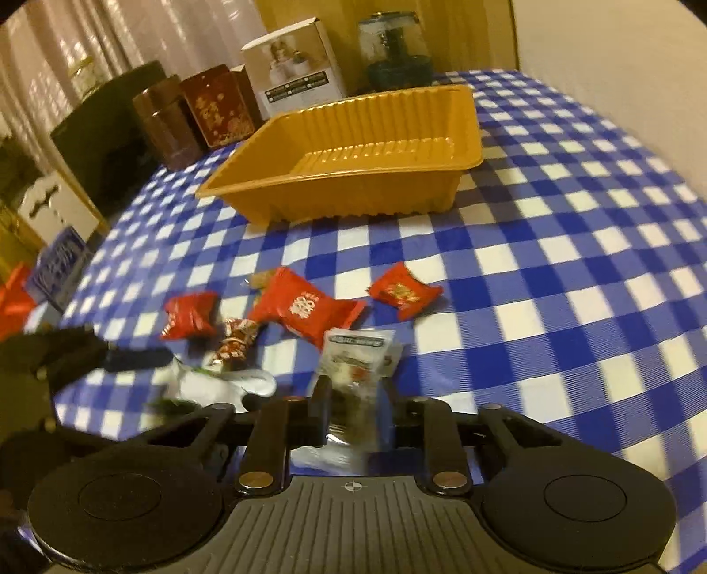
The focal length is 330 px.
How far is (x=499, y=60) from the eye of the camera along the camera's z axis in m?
0.522

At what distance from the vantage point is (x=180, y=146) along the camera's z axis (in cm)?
53.8

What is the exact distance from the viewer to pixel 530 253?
0.737 ft

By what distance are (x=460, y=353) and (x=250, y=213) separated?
255 millimetres

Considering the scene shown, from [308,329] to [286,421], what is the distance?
5.07 inches

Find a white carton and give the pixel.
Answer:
(296,66)

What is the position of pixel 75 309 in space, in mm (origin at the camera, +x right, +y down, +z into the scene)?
(-412, 6, 362)

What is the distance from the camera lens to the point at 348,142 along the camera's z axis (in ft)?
1.337

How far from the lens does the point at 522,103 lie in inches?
15.97

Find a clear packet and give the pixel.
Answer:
[354, 367]

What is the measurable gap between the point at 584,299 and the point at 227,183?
1.161ft

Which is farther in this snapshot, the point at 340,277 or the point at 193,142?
the point at 193,142

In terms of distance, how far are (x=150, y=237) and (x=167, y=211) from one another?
0.068 metres

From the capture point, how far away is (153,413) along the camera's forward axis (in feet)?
0.724

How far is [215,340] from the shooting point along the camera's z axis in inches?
9.95

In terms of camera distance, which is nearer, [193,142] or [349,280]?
[349,280]

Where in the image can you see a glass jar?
(398, 49)

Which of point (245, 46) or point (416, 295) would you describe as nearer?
point (416, 295)

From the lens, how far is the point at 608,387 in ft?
0.482

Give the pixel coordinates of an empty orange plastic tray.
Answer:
(354,164)

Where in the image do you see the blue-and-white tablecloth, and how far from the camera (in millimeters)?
(575, 265), 206 millimeters

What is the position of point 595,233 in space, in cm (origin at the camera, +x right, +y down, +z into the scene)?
(20.3, -6.0, 21.7)

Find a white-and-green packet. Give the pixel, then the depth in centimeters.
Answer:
(221,382), 20.2 centimeters
